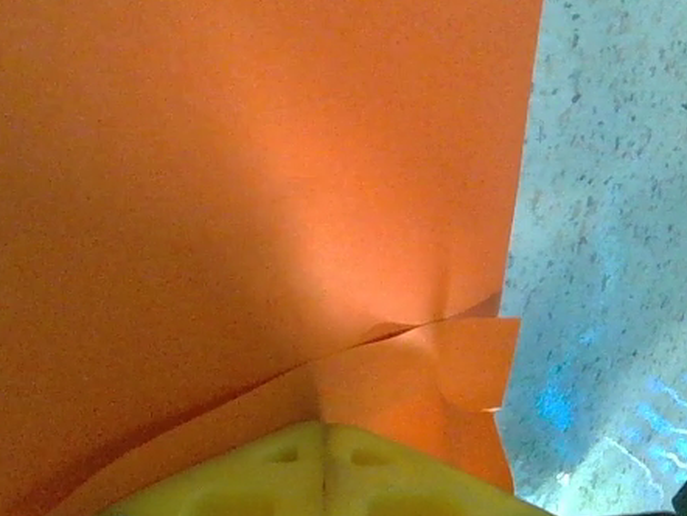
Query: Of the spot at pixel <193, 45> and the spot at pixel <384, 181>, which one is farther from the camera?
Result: spot at pixel <384, 181>
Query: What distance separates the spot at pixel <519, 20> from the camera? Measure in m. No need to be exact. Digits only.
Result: 0.10
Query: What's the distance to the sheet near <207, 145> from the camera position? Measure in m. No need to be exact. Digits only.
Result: 0.07
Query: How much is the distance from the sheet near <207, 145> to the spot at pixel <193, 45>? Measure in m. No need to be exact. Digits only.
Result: 0.01
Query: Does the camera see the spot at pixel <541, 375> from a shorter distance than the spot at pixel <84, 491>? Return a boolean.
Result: False
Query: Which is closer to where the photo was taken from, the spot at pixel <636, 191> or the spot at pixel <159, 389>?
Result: spot at pixel <159, 389>
